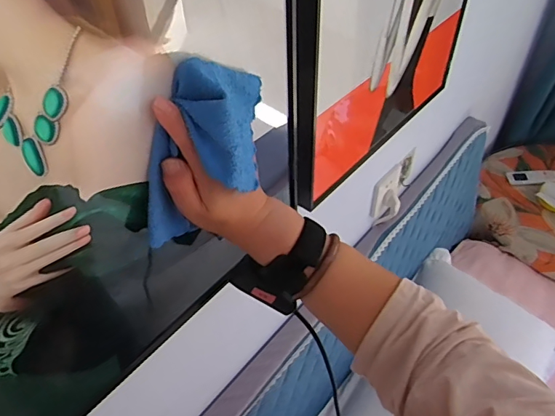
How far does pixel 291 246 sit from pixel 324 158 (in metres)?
1.194

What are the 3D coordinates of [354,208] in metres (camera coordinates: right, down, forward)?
(0.218, 0.001, 1.287)

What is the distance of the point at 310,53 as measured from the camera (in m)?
0.449

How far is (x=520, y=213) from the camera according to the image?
137.4 centimetres

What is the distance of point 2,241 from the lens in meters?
0.294

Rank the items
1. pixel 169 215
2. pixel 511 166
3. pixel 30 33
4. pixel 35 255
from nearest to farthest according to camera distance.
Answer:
pixel 30 33 → pixel 35 255 → pixel 169 215 → pixel 511 166

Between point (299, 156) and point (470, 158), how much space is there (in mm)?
737

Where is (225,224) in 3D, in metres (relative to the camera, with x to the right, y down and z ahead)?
(-0.044, 0.014, 0.397)

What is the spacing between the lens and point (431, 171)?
3.545ft

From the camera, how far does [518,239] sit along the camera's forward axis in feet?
4.170

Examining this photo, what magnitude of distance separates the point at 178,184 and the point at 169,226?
40 mm

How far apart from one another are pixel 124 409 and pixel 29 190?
0.496m

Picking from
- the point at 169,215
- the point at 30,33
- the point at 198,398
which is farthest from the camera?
the point at 198,398

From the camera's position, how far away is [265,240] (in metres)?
0.407

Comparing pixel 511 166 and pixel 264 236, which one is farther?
pixel 511 166

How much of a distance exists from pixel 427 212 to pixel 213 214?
2.535ft

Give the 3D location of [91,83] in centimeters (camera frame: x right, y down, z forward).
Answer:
(-11.2, -7.6, 28.8)

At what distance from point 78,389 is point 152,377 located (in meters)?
0.289

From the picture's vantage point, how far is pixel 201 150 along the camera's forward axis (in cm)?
34.1

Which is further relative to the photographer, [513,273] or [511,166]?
[511,166]

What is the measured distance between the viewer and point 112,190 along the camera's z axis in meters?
0.344

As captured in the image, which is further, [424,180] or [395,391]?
[424,180]

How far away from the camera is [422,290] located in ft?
1.379
